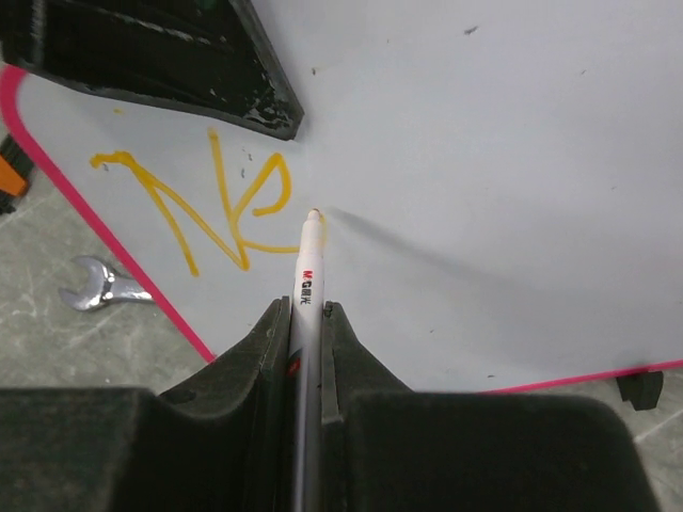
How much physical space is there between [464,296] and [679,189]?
10.0cm

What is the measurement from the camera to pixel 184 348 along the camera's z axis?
373 millimetres

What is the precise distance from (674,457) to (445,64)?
319 mm

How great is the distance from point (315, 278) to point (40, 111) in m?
0.117

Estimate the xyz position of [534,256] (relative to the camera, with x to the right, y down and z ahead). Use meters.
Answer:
(0.089, 0.000, 0.217)

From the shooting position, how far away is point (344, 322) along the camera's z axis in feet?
0.382

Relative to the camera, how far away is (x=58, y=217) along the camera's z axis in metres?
0.403

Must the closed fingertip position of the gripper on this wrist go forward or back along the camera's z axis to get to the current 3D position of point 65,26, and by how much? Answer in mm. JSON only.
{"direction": "back", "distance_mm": 27}

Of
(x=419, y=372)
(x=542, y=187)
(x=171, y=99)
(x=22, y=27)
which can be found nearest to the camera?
(x=22, y=27)

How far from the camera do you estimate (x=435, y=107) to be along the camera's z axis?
0.533 ft

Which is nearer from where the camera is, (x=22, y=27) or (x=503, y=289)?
(x=22, y=27)

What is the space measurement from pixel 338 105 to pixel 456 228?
7.7 cm

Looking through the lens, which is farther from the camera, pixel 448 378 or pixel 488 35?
pixel 448 378

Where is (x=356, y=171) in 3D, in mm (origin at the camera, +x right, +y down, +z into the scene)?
(6, -33, 180)

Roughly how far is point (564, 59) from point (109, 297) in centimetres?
36.7

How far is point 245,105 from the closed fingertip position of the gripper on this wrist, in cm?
7.1

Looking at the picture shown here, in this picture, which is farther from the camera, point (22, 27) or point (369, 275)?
point (369, 275)

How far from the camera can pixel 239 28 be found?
0.440 feet

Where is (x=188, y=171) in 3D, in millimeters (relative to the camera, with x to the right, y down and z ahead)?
(-60, -33, 179)

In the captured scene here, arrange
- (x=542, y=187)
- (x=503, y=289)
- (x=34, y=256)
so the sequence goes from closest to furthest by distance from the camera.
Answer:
1. (x=542, y=187)
2. (x=503, y=289)
3. (x=34, y=256)

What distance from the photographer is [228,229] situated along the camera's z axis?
199 mm

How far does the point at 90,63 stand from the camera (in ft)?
0.429

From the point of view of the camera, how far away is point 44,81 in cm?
15.2

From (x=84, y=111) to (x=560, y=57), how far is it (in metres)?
0.163

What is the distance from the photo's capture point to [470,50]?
14.9cm

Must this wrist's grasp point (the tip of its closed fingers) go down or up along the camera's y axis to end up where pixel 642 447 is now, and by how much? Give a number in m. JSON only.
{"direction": "down", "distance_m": 0.112}

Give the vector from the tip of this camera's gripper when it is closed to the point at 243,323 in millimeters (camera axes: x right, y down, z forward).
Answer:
(-41, 18, 93)
